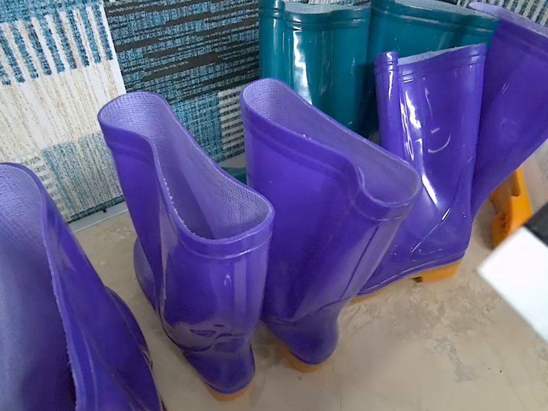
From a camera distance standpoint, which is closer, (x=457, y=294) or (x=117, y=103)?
(x=117, y=103)

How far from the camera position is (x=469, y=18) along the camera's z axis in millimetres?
429

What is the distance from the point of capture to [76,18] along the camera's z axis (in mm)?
451

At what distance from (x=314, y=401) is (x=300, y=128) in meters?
0.279

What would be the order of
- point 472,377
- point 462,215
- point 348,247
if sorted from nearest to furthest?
point 348,247
point 472,377
point 462,215

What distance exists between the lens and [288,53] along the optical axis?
1.505 ft

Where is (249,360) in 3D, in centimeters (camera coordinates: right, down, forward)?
(-2.4, 14.4, 34.7)

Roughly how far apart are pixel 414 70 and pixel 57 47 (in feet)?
1.364

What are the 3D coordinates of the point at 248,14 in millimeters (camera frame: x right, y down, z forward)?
(-37, -264, 573)

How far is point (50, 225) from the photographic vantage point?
0.187m

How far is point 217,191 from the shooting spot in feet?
0.709

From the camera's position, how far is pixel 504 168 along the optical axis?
44.7 cm

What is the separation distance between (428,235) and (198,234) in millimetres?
341

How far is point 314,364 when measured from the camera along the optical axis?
0.392 meters

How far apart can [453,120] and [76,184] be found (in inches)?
20.60

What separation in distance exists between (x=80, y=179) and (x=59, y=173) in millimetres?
28

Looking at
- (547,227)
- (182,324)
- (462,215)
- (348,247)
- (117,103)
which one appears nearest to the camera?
(547,227)

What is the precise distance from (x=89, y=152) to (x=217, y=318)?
398mm

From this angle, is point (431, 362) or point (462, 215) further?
point (462, 215)

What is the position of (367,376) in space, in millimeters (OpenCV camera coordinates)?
(108, 186, 404)

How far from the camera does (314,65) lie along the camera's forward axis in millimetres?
464

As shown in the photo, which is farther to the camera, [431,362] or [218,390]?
[431,362]

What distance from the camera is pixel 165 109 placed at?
261mm
